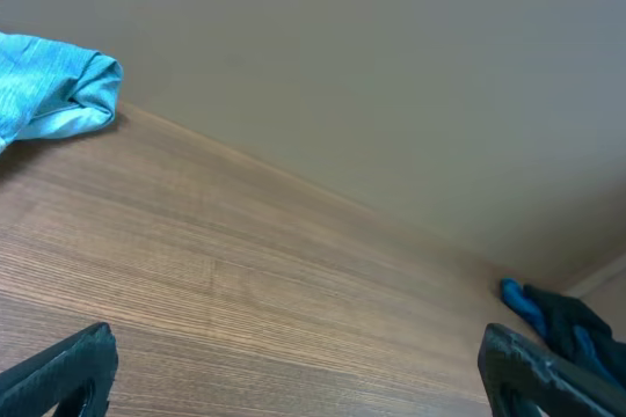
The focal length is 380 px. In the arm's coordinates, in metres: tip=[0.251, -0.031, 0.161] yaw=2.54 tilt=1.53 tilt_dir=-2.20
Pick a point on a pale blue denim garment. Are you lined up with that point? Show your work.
Pale blue denim garment: at (23, 87)
Going straight down, the gripper lands: below the image
Error right in the image ≈ -0.229 m
Error up in the image ≈ 0.294 m
Image right, in the arm's axes = (cos(yaw), sin(yaw)) = (cos(2.54), sin(2.54)) = (-0.824, 0.566)
Image up, in the arm's axes = (-sin(yaw), cos(yaw)) = (-0.566, -0.824)
Move = error right × image right + error up × image up = -0.229 × (-0.824, 0.566) + 0.294 × (-0.566, -0.824) = (0.022, -0.372) m
Target = tip + move = (0.251, -0.031) + (0.022, -0.372) = (0.273, -0.403) m
Length of the move = √(0.022² + (-0.372)²) = 0.373 m
Lined up (within 0.02 m)? 0.373 ≥ 0.02, so no
